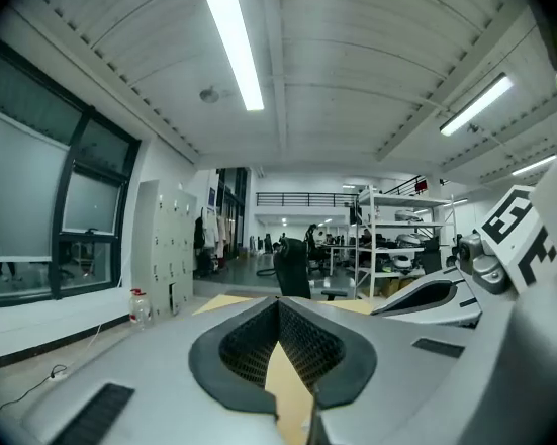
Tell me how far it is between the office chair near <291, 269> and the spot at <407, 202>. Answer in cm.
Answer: About 249.3 cm.
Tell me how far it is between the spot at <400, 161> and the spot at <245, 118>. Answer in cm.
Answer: About 308.3 cm.
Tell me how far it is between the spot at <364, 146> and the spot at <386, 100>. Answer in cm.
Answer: About 108.4 cm.
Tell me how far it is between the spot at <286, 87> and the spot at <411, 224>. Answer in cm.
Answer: About 261.3 cm.
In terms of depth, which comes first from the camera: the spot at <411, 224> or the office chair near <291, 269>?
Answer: The office chair near <291, 269>.
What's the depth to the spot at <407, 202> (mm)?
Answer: About 2225 mm.
